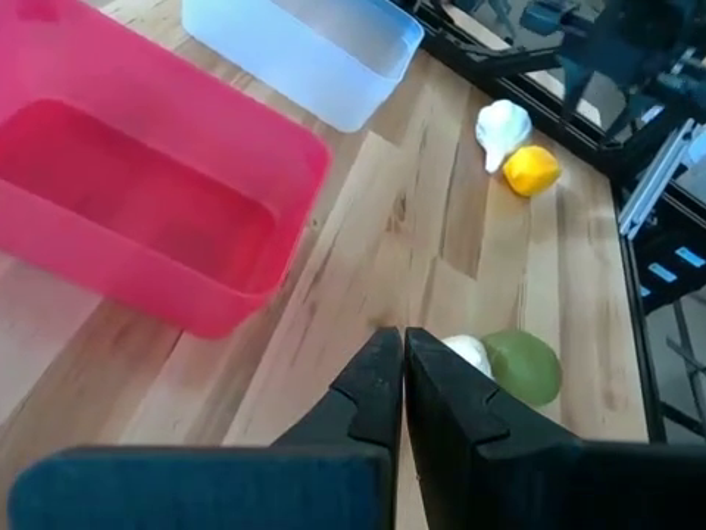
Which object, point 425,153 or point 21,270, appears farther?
point 425,153

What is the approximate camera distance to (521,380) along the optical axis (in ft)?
0.998

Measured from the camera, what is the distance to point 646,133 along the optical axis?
57.3 cm

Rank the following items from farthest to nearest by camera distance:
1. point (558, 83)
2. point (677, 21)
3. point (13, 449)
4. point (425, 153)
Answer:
point (558, 83) → point (425, 153) → point (677, 21) → point (13, 449)

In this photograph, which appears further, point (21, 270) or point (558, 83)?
point (558, 83)

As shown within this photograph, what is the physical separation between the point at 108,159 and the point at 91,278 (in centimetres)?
9.3

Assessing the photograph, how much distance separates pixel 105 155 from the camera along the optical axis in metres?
0.292

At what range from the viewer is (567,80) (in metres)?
0.414

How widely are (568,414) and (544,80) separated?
0.501 metres

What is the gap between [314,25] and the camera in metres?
0.447

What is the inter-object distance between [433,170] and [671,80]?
0.650ft

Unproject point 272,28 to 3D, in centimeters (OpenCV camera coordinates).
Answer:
(-6.1, -17.9, 36.2)

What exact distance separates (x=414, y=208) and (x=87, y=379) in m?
0.269

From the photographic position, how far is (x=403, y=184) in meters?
0.412

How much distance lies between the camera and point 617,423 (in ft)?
1.228

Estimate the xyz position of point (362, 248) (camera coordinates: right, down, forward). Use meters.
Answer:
(0.007, -0.012, 0.350)

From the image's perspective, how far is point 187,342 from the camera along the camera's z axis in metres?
0.254
